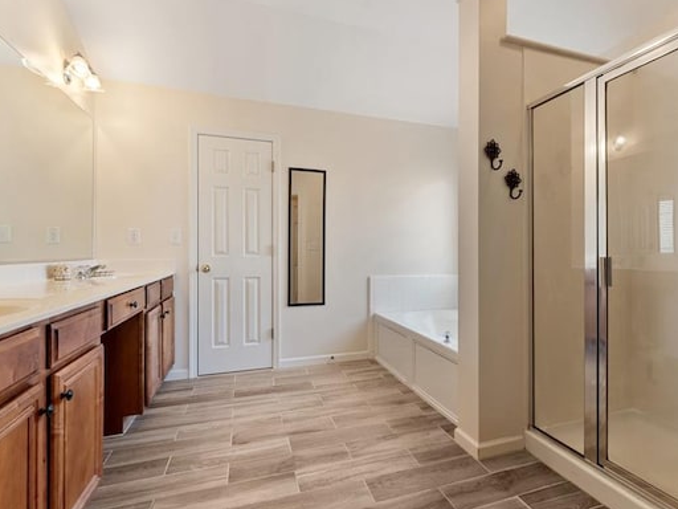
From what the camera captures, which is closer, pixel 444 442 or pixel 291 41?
pixel 444 442

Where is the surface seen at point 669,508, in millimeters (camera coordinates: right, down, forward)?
(1222, 936, 1160)

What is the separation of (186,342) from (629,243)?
312 centimetres

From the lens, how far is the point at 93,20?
234 centimetres

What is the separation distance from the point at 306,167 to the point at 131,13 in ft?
5.14

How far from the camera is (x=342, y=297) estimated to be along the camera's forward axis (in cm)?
319

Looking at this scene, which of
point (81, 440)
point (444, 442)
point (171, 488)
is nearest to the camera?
point (81, 440)

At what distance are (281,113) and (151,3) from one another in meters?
1.11

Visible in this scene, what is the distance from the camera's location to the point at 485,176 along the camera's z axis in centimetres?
166

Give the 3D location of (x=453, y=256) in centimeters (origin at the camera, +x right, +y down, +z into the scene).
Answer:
(126, 2, 356)

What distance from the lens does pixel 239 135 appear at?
291cm

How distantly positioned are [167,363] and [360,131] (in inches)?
101

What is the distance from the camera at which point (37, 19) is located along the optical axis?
2006mm

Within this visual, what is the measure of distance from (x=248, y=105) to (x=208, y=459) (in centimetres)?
263

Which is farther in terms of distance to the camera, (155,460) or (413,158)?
(413,158)

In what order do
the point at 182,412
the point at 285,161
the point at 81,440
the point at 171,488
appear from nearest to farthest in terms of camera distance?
the point at 81,440, the point at 171,488, the point at 182,412, the point at 285,161

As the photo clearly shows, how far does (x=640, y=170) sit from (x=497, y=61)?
0.99m

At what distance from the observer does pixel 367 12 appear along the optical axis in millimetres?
2297

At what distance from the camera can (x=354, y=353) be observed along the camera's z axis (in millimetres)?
3199

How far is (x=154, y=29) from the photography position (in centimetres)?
240

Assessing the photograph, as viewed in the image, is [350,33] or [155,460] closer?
[155,460]

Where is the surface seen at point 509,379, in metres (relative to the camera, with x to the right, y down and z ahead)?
(0.90, 0.66, 1.71)

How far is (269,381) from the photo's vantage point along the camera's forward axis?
8.93 feet
